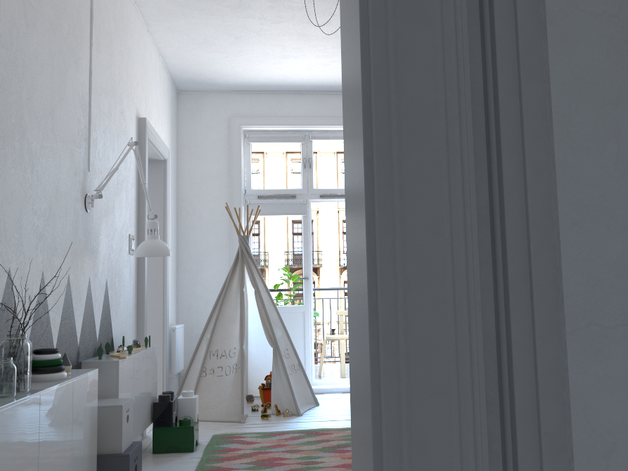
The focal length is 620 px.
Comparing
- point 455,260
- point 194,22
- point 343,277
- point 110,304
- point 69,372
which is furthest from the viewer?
point 343,277

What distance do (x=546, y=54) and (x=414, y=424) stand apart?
423 mm

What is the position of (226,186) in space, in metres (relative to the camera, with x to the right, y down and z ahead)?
(-0.84, -0.47, 6.01)

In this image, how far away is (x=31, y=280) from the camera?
2.43 metres

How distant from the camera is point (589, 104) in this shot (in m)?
0.67

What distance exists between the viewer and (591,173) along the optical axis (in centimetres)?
66

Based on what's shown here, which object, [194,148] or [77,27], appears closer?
[77,27]

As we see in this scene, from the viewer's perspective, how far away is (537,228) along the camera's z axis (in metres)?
0.67

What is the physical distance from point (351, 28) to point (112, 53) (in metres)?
3.23

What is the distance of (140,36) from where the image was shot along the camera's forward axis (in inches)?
175

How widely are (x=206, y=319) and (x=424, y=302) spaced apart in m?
5.39

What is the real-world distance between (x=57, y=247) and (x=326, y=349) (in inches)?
1017

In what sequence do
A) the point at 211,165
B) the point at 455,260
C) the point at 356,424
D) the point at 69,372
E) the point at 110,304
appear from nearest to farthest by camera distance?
1. the point at 455,260
2. the point at 356,424
3. the point at 69,372
4. the point at 110,304
5. the point at 211,165

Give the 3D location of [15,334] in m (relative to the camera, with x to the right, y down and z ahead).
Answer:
(-0.96, 0.32, 2.05)

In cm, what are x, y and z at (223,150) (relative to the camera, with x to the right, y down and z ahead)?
(-87, -83, 604)

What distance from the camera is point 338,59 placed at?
17.5ft

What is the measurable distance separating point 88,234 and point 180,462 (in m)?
1.39

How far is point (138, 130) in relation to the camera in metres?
4.33

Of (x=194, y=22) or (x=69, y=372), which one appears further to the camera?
(x=194, y=22)

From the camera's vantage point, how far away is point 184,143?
6.03m

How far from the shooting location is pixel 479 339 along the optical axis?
64 centimetres

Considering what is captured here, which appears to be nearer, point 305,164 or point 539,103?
point 539,103

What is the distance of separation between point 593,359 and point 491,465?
0.54 ft
